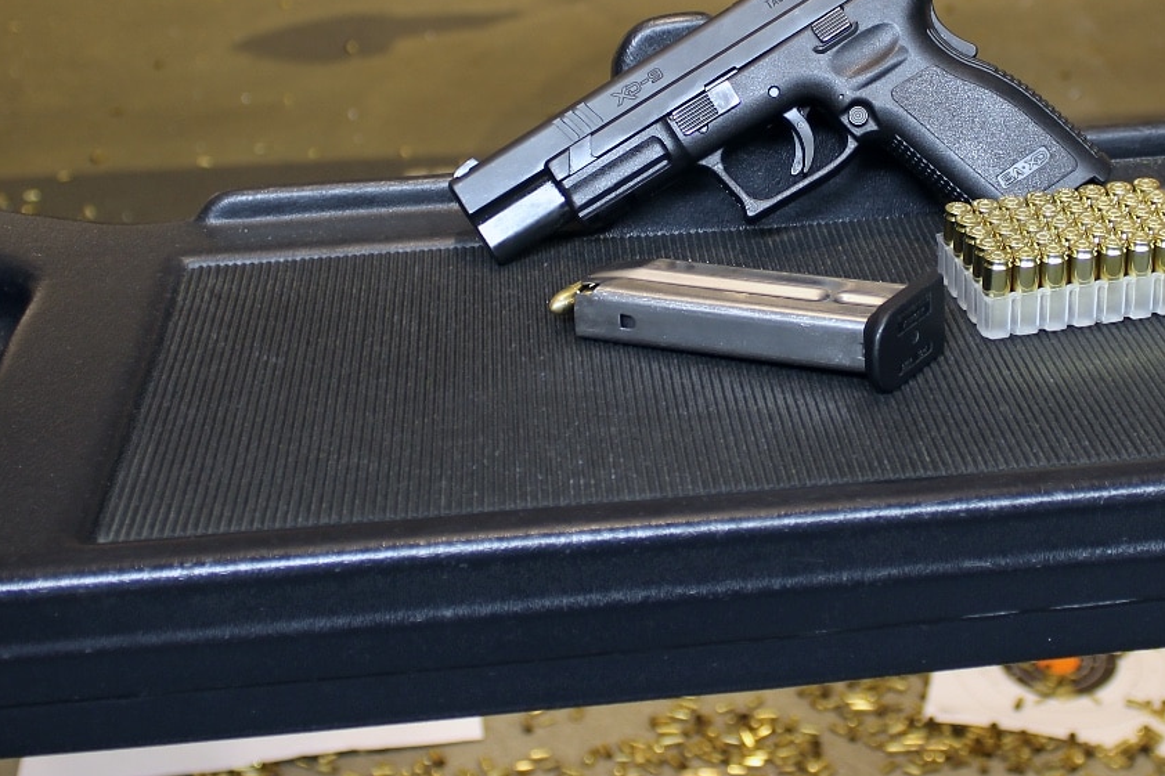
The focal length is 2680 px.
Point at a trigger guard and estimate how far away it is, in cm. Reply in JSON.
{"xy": [783, 195], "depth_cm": 101.7}
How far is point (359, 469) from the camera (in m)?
0.89
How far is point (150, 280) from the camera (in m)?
1.01
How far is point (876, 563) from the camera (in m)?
0.85
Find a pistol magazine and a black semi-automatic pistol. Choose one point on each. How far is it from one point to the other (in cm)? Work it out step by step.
Pistol magazine: pixel (764, 314), depth ≈ 92.1 cm
Black semi-automatic pistol: pixel (794, 79), depth ≈ 99.2 cm
Difference in the image plane ≈ 8.6 cm
Depth difference = 99.2 − 92.1 = 7.1 cm
Straight-line distance = √(difference in the image plane² + depth difference²) = √(8.6² + 7.1²) = 11.2 cm
